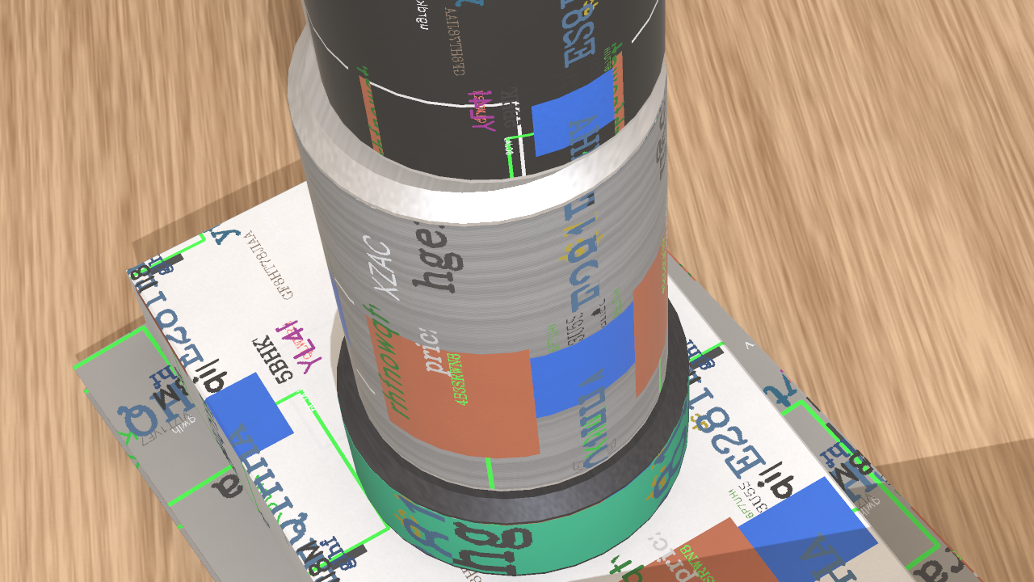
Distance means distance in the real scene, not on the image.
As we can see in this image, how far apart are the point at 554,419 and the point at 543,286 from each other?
0.050 m

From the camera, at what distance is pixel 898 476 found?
1.771 feet

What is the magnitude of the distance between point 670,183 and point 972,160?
0.091 m

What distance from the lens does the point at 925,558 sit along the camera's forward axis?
0.510 metres

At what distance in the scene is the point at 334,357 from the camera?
52.1 cm

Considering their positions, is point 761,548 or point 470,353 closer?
point 470,353

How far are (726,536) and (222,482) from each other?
0.140 metres

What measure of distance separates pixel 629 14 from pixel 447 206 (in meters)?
0.051

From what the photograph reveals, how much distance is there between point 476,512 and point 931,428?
0.154 metres

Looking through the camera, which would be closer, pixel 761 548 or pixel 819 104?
pixel 761 548

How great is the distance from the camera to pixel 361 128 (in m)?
0.364

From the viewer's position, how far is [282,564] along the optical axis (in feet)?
1.710

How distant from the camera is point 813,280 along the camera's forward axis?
578 millimetres

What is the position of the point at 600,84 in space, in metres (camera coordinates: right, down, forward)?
(0.015, -0.036, 0.351)

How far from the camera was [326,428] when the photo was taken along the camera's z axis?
1.671ft

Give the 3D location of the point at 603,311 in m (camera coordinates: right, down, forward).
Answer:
(0.018, 0.004, 0.405)

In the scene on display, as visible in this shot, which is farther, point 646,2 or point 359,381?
point 359,381

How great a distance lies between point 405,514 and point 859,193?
196 mm

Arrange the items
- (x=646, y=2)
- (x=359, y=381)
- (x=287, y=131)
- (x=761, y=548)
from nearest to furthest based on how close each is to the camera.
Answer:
(x=646, y=2) → (x=359, y=381) → (x=761, y=548) → (x=287, y=131)

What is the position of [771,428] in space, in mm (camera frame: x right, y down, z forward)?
(64, 35, 501)

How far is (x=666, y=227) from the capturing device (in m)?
0.424

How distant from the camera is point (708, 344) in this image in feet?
1.693

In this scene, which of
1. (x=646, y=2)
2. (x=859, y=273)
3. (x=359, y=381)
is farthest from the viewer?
(x=859, y=273)
